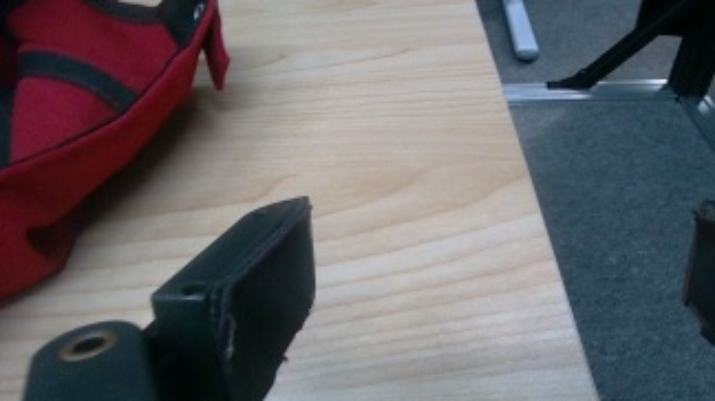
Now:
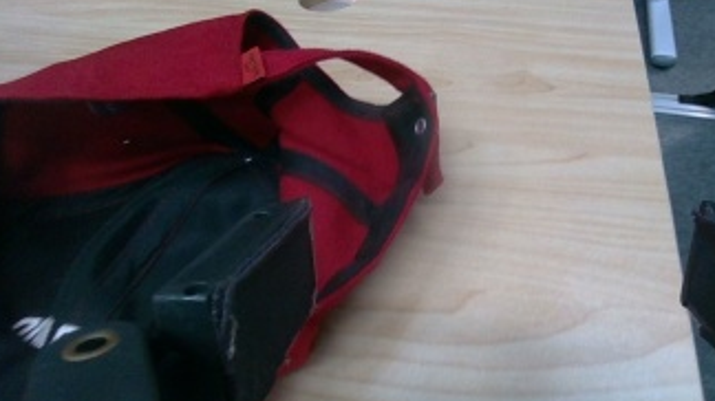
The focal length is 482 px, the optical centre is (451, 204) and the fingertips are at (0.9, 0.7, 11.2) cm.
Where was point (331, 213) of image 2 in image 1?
[84, 106]
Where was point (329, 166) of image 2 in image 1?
[83, 64]
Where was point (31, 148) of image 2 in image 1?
out of view
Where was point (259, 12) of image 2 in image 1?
out of view
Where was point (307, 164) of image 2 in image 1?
[52, 63]
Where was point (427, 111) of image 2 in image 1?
out of view
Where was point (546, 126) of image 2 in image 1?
[368, 33]
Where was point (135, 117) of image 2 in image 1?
out of view
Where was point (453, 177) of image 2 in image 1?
[262, 84]
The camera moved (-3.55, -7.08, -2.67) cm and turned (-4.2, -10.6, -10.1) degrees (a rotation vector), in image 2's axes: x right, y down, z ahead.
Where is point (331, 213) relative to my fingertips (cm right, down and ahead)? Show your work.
Match in image 1: (84, 106)
Lens distortion: small
With the camera's turn undone = (84, 106) rotated by (4.2, 10.6, 10.1) degrees = (225, 31)
Shift in y = 31 − 213 = -182 px
Pixels from centre = 31 − 204 = -173 px
Depth = (focal length × move down − pixels from centre × move ahead) / shift = (482 × (-7.08) − (-173) × (-2.67)) / (-182) = (-3412.56 − 461.91) / (-182) = -3874.47 / (-182) = 21.3 cm
Right of the camera = (x − centre x) × depth / focal length = (331 − 451) × 21.3 / 482 = -5.3 cm
Down from the camera = (y − centre y) × depth / focal length = (213 − 204) × 21.3 / 482 = 0.4 cm
From the fingertips = (right, down, depth) − fingertips = (-5.3, 0.4, 21.3) − (0.9, 0.7, 11.2) = (-6.2, -0.3, 10.1) cm
Between the fingers? no
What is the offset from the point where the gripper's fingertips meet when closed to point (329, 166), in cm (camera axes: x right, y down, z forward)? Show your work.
Match in image 1: (83, 64)
Lens distortion: small
With the camera's turn undone = (83, 64) rotated by (4.2, 10.6, 10.1) degrees = (229, -8)
Shift in y = -8 − 166 = -174 px
Pixels from centre = -8 − 204 = -212 px
Depth = (focal length × move down − pixels from centre × move ahead) / shift = (482 × (-7.08) − (-212) × (-2.67)) / (-174) = (-3412.56 − 566.04) / (-174) = -3978.6 / (-174) = 22.9 cm
Right of the camera = (x − centre x) × depth / focal length = (329 − 451) × 22.9 / 482 = -5.8 cm
Down from the camera = (y − centre y) × depth / focal length = (166 − 204) × 22.9 / 482 = -1.8 cm
From the fingertips = (right, down, depth) − fingertips = (-5.8, -1.8, 22.9) − (0.9, 0.7, 11.2) = (-6.7, -2.5, 11.7) cm
Between the fingers? no
